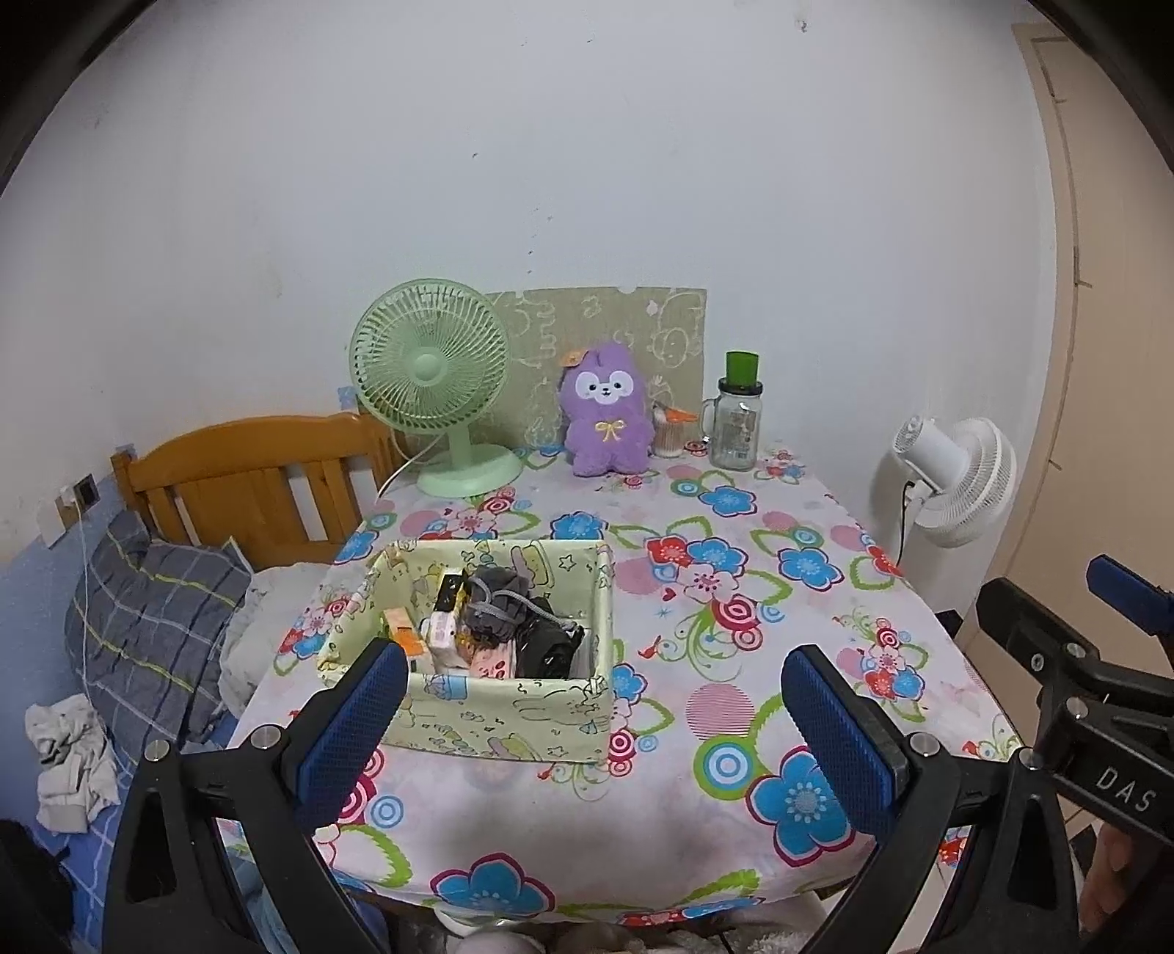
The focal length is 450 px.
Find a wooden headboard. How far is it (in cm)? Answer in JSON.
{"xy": [249, 483], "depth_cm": 77.9}
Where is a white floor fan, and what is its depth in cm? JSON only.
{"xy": [954, 478], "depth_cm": 67.6}
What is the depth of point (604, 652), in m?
0.27
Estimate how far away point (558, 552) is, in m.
0.37
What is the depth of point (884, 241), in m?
0.63
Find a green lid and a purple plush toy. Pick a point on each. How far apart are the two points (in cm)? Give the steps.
Green lid: pixel (741, 370), depth ≈ 63.6 cm
Purple plush toy: pixel (607, 414), depth ≈ 67.9 cm
Difference across the image ≈ 21.4 cm
Depth difference = 67.9 − 63.6 = 4.3 cm
Distance = √(difference across the image² + depth difference²) = √(21.4² + 4.3²) = 21.8 cm
